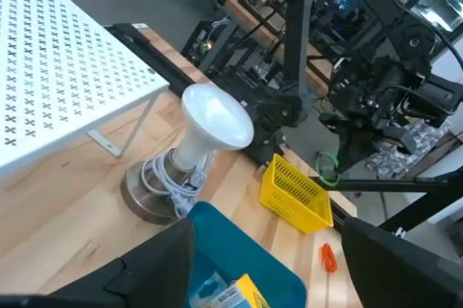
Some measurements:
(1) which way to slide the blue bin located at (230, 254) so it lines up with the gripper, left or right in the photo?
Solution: Right.
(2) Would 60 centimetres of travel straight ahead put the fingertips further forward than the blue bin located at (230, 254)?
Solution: Yes.
